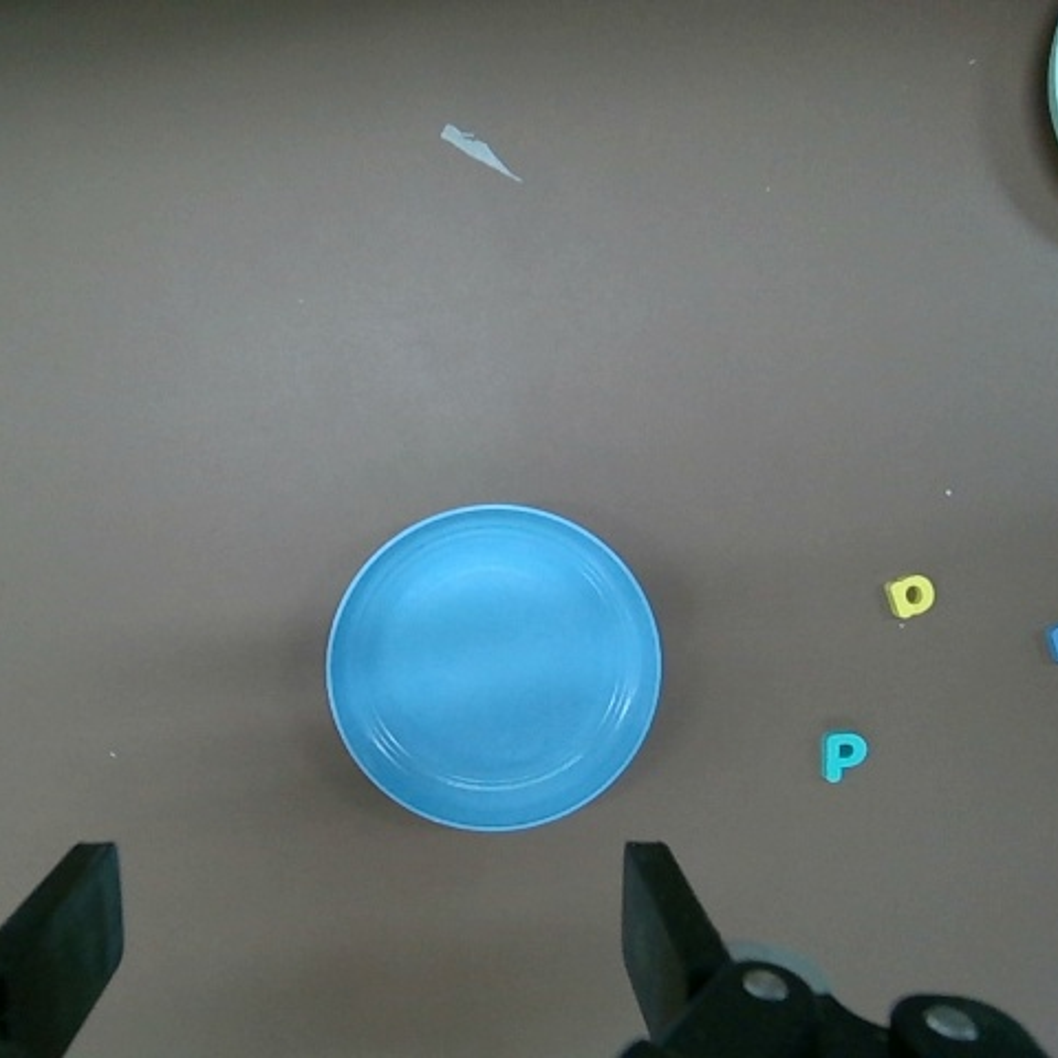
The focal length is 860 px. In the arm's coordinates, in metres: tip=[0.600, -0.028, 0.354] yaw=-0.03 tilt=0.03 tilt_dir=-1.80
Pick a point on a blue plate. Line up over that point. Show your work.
Blue plate: pixel (492, 668)
Spot straight below the gripper: (414, 574)
Gap right in the image ≈ 0.047 m
Gap up in the image ≈ -0.060 m
Image right, in the arm's axes = (cos(yaw), sin(yaw)) = (cos(-0.03), sin(-0.03)) = (1.000, -0.030)
Image up, in the arm's axes = (-sin(yaw), cos(yaw)) = (0.030, 1.000)
Move = gap right × image right + gap up × image up = 0.047 × (1.000, -0.030) + (-0.060) × (0.030, 1.000) = (0.045, -0.061) m
New position = tip + move = (0.600, -0.028) + (0.045, -0.061) = (0.645, -0.089) m
Length of the move = √(0.045² + (-0.061)²) = 0.076 m
Lined up before moving (within 0.02 m)? 0.076 ≥ 0.02, so no
